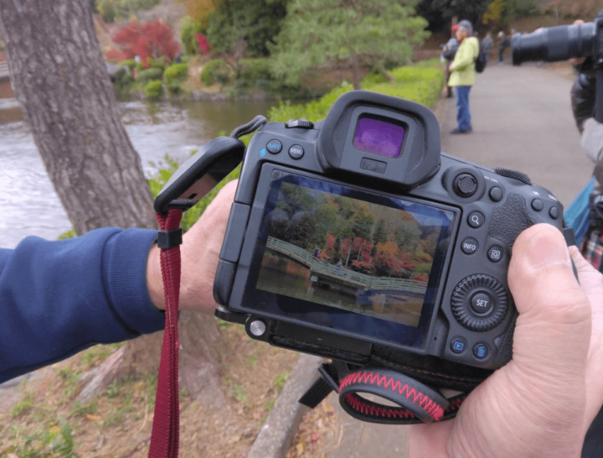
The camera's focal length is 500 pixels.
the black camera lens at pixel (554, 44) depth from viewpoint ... 49.7 inches.
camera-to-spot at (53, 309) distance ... 39.8 inches.
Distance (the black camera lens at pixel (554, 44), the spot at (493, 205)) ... 26.2 inches.
